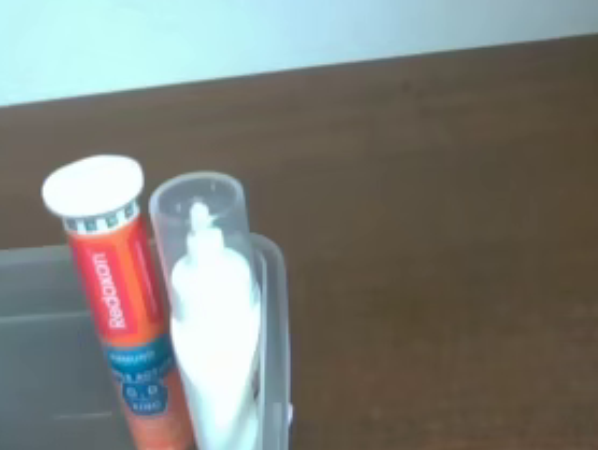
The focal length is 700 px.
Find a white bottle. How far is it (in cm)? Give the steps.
Location: (214, 289)
Edge pixels: (174, 352), (259, 338)
Span in the image = √((259 − 174)² + (352 − 338)²) = 86 px
True span ≈ 2.8 cm
Depth = focal length × true span ÷ span in the image = 700 × 2.8 ÷ 86 = 22.8 cm
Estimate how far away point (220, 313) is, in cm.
22.6
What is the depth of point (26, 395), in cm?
33.3
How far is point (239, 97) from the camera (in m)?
0.58
